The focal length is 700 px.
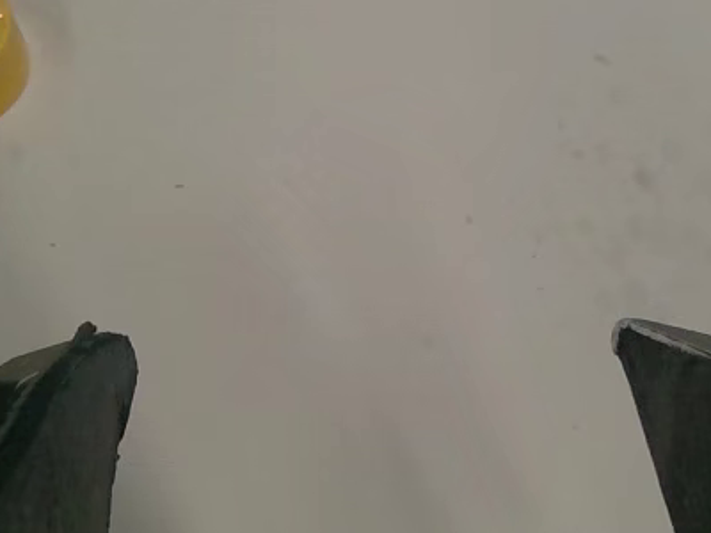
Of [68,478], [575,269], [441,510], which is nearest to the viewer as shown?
[68,478]

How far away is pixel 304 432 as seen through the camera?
0.165 m

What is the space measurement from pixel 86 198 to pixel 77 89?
0.112ft

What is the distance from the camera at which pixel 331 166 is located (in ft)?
0.637

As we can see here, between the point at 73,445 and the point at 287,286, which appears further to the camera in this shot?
the point at 287,286

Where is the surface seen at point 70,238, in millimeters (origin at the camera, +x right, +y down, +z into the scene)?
(-73, -7, 177)

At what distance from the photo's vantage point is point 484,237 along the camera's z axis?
194 mm

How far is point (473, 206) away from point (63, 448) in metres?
0.146

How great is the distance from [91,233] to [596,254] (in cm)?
13.7

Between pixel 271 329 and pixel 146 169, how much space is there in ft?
0.184

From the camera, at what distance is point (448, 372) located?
176mm

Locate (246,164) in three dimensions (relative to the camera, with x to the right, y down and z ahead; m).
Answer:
(-0.030, -0.028, 0.190)

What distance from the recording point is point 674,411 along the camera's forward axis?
3.43 inches

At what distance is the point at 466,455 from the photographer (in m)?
0.166

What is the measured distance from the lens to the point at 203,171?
18.8cm

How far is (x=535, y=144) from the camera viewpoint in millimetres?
209

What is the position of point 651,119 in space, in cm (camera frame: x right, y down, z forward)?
(9.1, -4.5, 21.9)

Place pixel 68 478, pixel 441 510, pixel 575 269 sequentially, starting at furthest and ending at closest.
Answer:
pixel 575 269
pixel 441 510
pixel 68 478

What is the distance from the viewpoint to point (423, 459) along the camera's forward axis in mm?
165

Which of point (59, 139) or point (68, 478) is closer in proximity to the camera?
point (68, 478)

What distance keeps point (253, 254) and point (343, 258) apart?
0.024m

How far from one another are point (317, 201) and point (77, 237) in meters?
0.063
